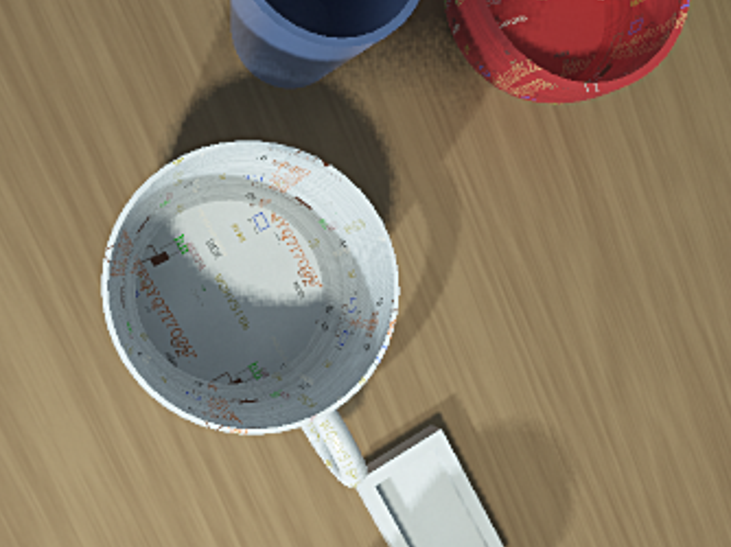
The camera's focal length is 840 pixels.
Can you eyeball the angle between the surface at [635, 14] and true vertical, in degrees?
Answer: 13°.
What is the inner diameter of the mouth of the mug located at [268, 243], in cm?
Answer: 9.3 centimetres.
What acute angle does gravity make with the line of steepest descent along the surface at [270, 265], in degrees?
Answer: 90°.
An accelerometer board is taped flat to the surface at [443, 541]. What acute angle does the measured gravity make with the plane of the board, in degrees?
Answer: 90°.
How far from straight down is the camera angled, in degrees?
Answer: 14°.
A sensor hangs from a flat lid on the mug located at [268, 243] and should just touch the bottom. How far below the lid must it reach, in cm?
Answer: 9.0 centimetres.
